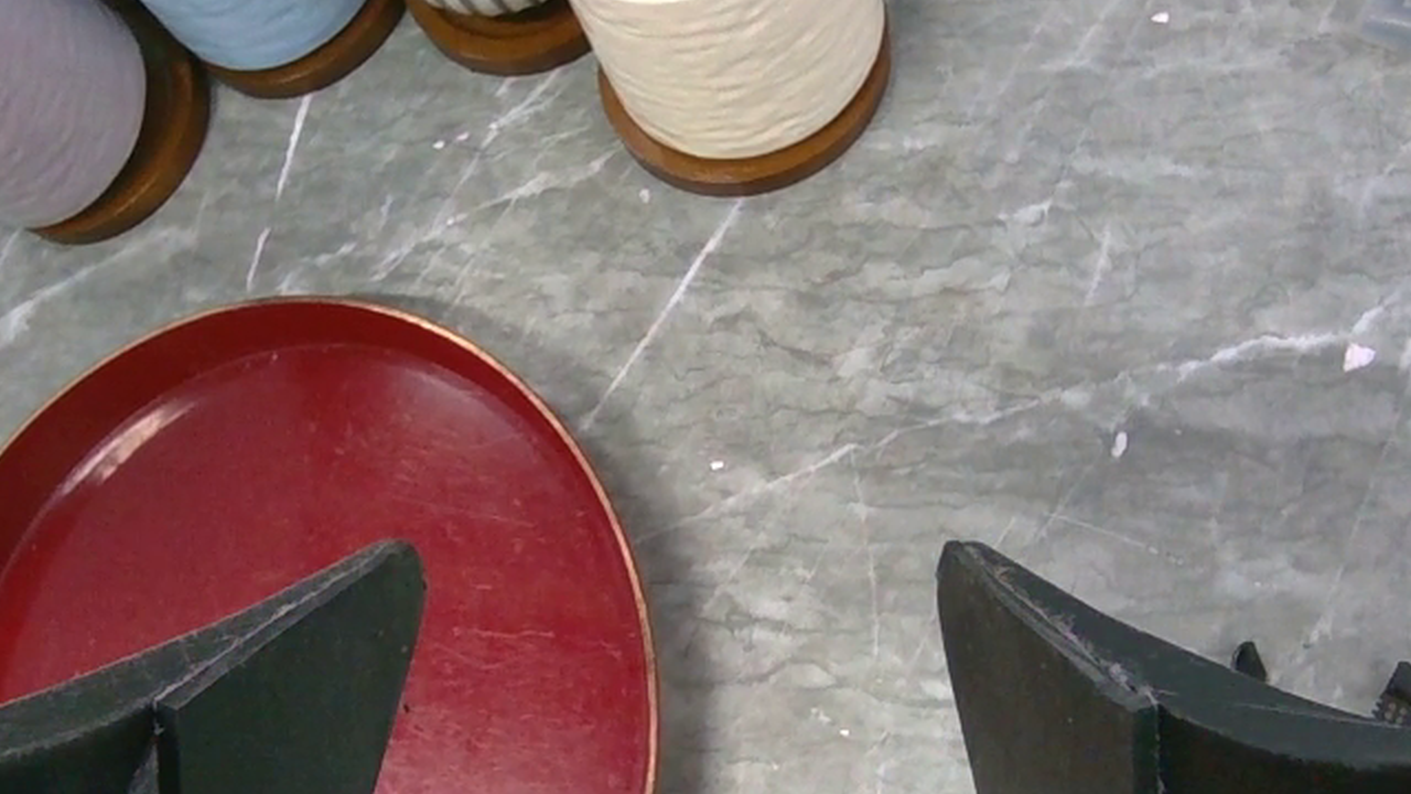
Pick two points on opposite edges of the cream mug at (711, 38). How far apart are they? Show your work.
Real size ≈ 9.8 cm
Endpoints: (589, 38), (882, 38)
Size in the image = 882 − 589 = 293 px
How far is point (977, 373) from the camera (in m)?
0.315
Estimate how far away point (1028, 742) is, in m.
0.109
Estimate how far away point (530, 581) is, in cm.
32.9
